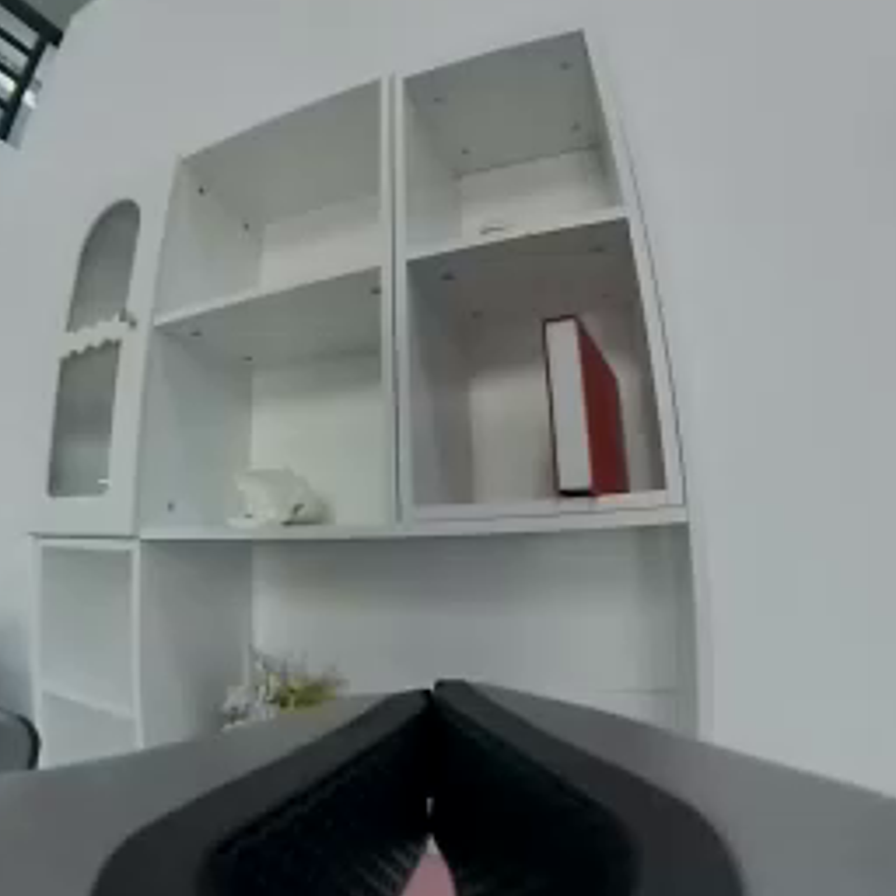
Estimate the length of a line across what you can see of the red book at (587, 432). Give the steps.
Real size ≈ 16.8 cm
Edges: (577, 321), (594, 495)
Apparent size = sqrt((594 - 577)^2 + (495 - 321)^2) = 175 px
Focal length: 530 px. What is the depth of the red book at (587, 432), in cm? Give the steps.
Distance from the camera = focal length * real size / apparent size = 530 * 16.8 / 175 = 50.9 cm
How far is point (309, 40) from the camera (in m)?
1.108
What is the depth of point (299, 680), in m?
0.799
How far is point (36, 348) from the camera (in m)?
1.299
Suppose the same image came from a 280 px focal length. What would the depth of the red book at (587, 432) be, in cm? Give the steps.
Distance from the camera = focal length * real size / apparent size = 280 * 16.8 / 175 = 26.9 cm
